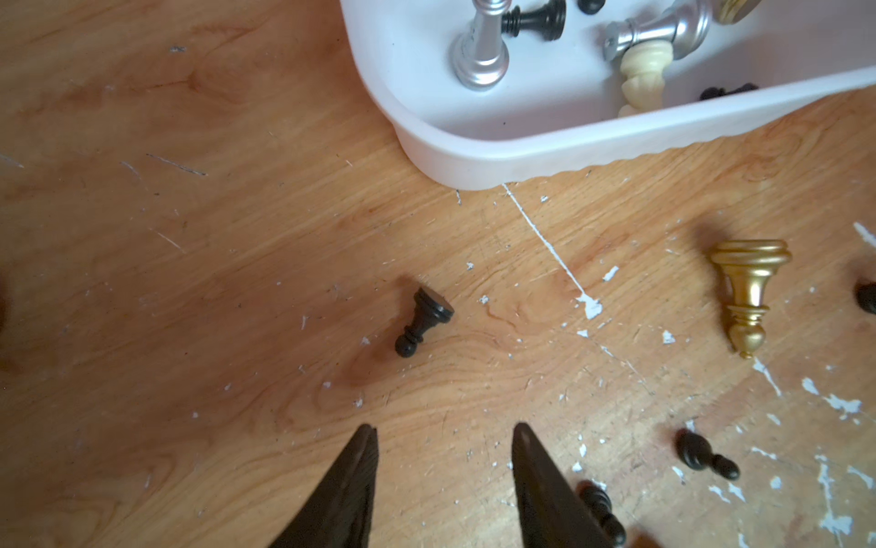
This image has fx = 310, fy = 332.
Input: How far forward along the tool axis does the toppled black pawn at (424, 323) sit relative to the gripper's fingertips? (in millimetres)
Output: 57
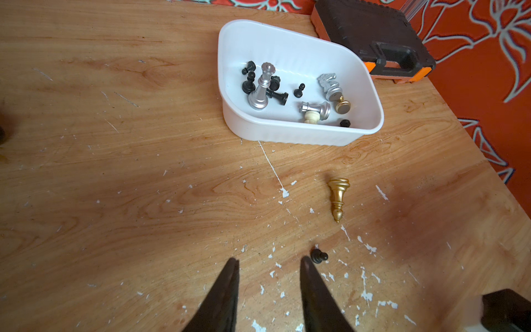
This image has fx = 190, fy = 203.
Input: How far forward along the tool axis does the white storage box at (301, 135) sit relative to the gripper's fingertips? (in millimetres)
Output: 175
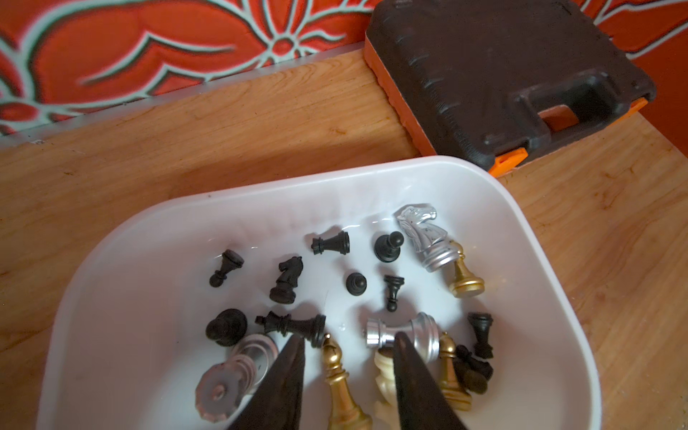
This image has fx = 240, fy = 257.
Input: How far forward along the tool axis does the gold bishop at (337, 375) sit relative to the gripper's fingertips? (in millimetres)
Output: 27
